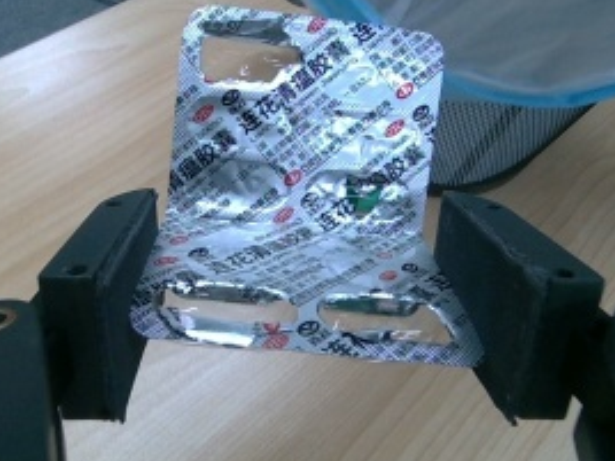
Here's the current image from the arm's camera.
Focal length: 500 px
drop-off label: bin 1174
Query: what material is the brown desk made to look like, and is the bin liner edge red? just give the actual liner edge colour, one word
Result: Blue
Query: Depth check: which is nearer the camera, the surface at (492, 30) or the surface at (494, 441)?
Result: the surface at (492, 30)
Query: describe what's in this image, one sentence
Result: A black two-finger gripper holds a bent, partly used silver foil blister pack with Chinese print over a light wood-look surface, with a lined black mesh bin behind it.
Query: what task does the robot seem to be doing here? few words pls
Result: probably throwing away a used blister pack
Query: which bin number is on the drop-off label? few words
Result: bin 1174
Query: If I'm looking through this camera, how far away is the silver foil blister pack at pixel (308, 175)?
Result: 12.9 centimeters
